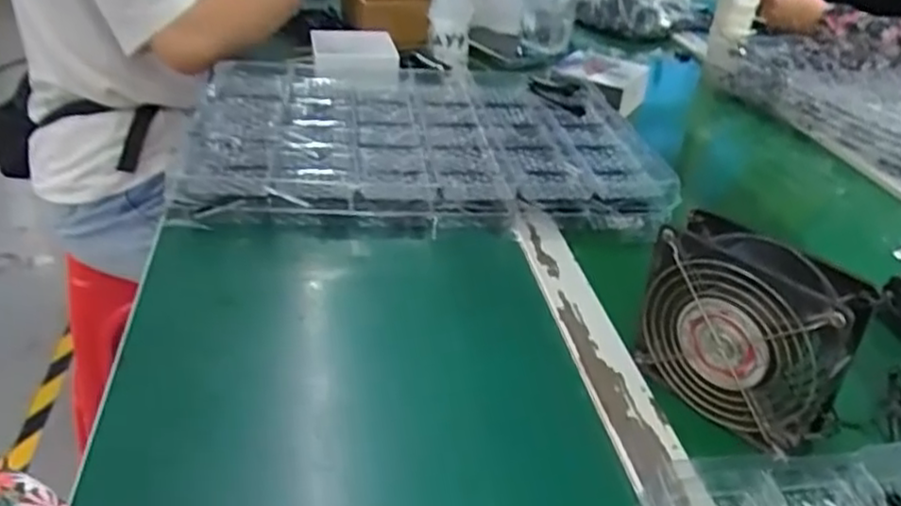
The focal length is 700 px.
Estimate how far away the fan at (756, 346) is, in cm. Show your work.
Edge pixels: (647, 285), (846, 373)
Real size ≈ 13.4 cm
Size in pixels = sqrt((846 - 647)^2 + (373 - 285)^2) = 218 px
Depth = focal length * real size / size in pixels = 700 * 13.4 / 218 = 43.0 cm
